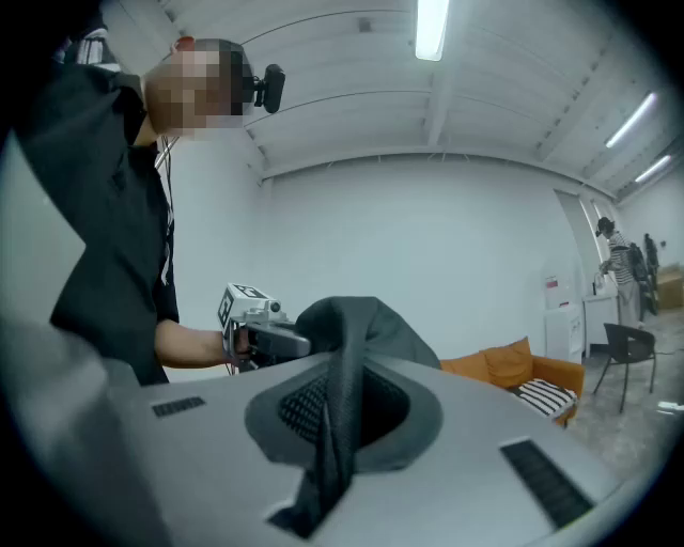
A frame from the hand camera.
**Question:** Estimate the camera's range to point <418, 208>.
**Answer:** 1404 millimeters

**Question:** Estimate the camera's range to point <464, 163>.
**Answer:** 1436 millimeters

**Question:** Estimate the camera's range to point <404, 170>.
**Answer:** 1521 millimeters

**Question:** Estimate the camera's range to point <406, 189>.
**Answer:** 1466 millimeters

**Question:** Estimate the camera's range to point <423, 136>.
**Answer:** 1321 millimeters

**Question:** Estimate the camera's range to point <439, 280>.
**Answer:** 1243 millimeters

